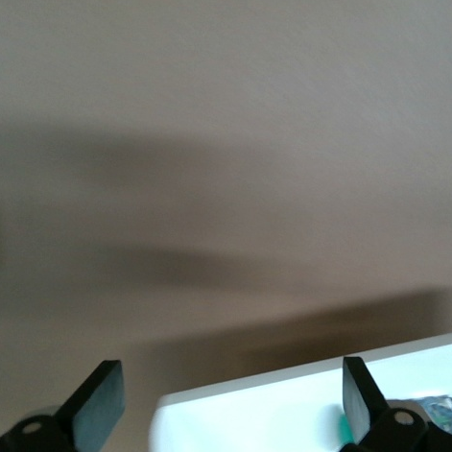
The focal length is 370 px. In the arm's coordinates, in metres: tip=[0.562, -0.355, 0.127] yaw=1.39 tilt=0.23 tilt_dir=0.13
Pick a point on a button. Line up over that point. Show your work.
Button: at (438, 409)
Where the gripper would land: (232, 256)
Gap right in the image ≈ 0.135 m
Gap up in the image ≈ -0.088 m
Image right, in the arm's axes = (cos(yaw), sin(yaw)) = (cos(1.39), sin(1.39)) = (0.180, 0.984)
Image up, in the arm's axes = (-sin(yaw), cos(yaw)) = (-0.984, 0.180)
Move = gap right × image right + gap up × image up = 0.135 × (0.180, 0.984) + (-0.088) × (-0.984, 0.180) = (0.111, 0.117) m
New position = tip + move = (0.562, -0.355) + (0.111, 0.117) = (0.673, -0.238) m
Length of the move = √(0.111² + 0.117²) = 0.161 m
Lined up before moving (within 0.02 m)? 0.161 ≥ 0.02, so no
